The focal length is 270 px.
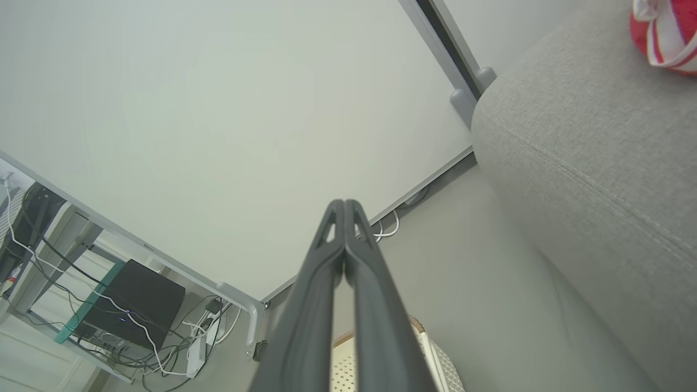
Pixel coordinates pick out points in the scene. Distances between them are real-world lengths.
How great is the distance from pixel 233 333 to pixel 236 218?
0.658 metres

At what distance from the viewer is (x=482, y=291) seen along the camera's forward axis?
54.7 cm

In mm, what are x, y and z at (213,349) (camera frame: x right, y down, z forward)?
(-600, 709, 1173)

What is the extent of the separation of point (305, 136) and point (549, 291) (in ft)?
2.003

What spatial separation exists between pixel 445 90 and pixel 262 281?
83.4cm

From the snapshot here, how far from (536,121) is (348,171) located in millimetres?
510

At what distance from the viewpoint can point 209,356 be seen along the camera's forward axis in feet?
3.771

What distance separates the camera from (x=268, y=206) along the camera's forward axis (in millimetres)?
782

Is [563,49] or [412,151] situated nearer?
[563,49]

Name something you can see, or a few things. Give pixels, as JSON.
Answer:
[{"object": "clothing", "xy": [666, 32]}, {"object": "basket", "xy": [435, 365]}]

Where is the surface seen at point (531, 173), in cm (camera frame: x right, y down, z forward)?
(19.2, -1.9, 27.3)

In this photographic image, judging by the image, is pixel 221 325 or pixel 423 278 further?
pixel 221 325

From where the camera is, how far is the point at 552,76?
0.284 metres

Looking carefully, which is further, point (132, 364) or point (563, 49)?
point (132, 364)

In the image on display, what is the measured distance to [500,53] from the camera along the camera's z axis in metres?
0.623

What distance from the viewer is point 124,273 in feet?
5.308

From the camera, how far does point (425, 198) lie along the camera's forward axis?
33.40 inches

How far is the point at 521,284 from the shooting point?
50.4 cm
